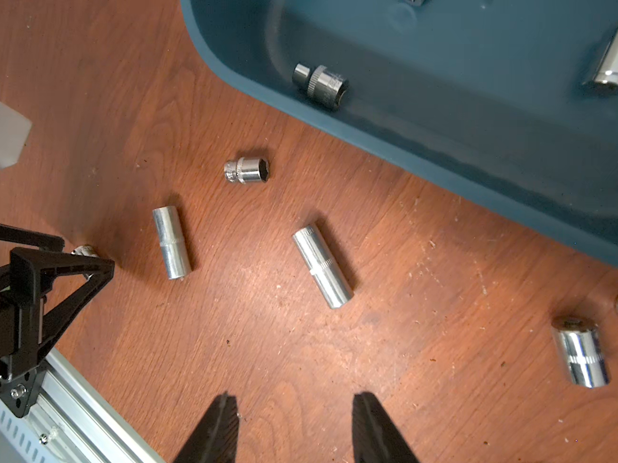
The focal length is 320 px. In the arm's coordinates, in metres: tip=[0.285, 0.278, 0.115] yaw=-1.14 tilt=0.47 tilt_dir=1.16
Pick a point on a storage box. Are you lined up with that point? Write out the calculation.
Storage box: pixel (448, 150)
Where the gripper would land: (357, 303)
Offset right in the picture ≈ 0.045 m
Offset up in the picture ≈ 0.083 m
Picture right, in the arm's axes = (cos(yaw), sin(yaw)) = (cos(-1.14), sin(-1.14)) = (0.418, -0.909)
Picture up, in the arm's axes = (-sin(yaw), cos(yaw)) = (0.909, 0.418)
Move = offset right * picture right + offset up * picture up = 0.045 * (0.418, -0.909) + 0.083 * (0.909, 0.418) = (0.094, -0.006) m
Target = tip + move = (0.285, 0.278) + (0.094, -0.006) = (0.379, 0.272) m
Distance to move = sqrt(0.094^2 + (-0.006)^2) = 0.094 m
Lined up (within 0.02 m)? 0.094 >= 0.02, so no
